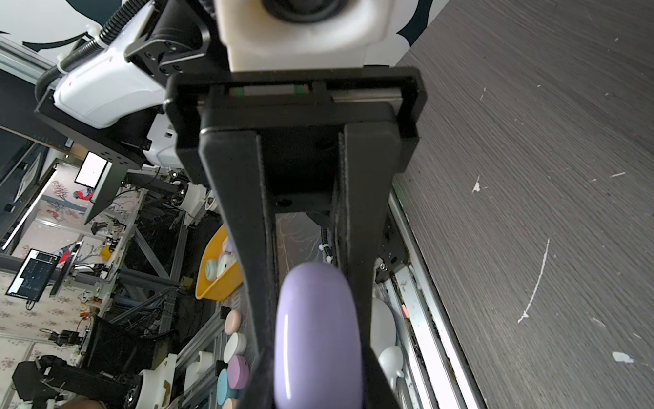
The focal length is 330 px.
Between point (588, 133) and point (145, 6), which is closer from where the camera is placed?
point (145, 6)

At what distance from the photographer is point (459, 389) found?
344mm

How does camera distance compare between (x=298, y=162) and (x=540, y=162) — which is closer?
(x=298, y=162)

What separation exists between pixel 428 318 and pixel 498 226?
124mm

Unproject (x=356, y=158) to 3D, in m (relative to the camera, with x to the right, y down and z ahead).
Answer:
(0.010, -0.015, 0.114)

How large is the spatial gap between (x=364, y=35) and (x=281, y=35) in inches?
0.70

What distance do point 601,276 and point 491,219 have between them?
107mm

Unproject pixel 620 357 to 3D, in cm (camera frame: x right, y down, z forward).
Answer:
(21.6, 10.5, 25.9)

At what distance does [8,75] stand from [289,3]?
887mm

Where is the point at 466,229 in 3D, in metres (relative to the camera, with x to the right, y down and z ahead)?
(0.161, 0.026, 0.389)

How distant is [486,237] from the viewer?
36.7 cm

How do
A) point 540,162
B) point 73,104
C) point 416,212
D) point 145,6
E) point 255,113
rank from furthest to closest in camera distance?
point 416,212
point 540,162
point 73,104
point 145,6
point 255,113

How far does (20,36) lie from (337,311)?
0.771m

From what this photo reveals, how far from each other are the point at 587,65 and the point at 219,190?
40.5 cm

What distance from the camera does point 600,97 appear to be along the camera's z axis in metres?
0.321

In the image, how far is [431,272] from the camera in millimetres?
409

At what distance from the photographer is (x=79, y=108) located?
24.2 centimetres

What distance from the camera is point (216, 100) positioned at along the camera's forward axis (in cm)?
11.5

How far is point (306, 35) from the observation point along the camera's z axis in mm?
69

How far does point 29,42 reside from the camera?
545mm

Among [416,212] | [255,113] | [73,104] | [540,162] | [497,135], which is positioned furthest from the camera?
[416,212]

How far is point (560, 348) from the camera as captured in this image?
0.947 ft
